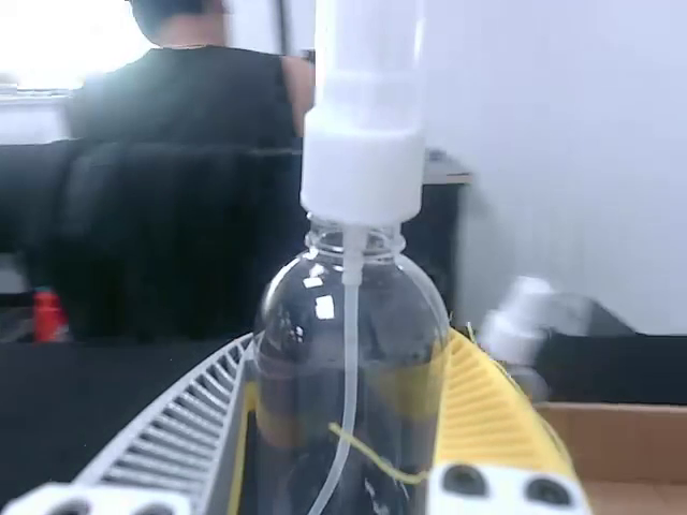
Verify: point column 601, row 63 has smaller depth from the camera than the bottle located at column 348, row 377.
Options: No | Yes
No
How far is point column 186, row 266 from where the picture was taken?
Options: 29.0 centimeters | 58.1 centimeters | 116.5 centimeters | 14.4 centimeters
58.1 centimeters
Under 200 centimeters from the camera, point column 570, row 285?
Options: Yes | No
Yes
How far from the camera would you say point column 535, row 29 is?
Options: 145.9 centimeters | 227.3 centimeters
145.9 centimeters
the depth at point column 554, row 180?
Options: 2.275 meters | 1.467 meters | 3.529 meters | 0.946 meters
1.467 meters
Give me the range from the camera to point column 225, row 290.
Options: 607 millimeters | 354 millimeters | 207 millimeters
607 millimeters
